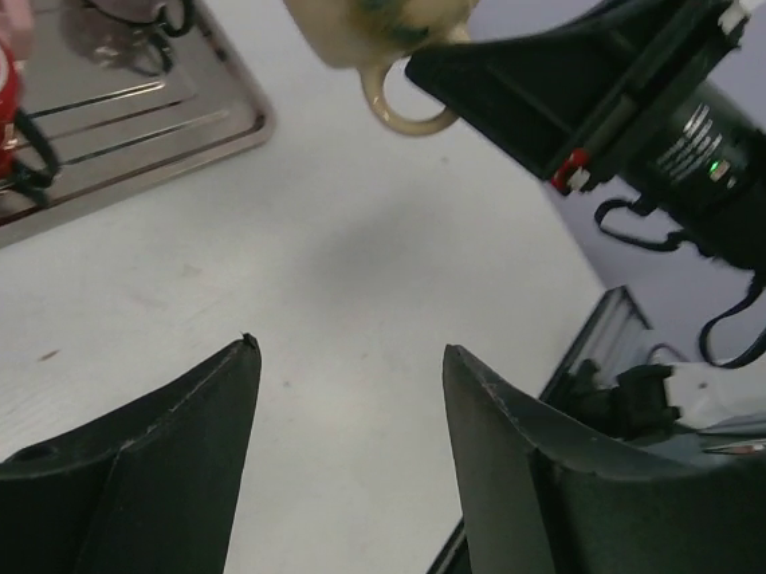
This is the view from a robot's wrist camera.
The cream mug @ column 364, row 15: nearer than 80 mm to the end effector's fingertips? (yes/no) no
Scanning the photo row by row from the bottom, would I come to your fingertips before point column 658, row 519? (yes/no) No.
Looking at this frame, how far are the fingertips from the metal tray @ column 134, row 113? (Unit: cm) About 40.8 cm from the metal tray @ column 134, row 113.
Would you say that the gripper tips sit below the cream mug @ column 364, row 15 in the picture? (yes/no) Yes.
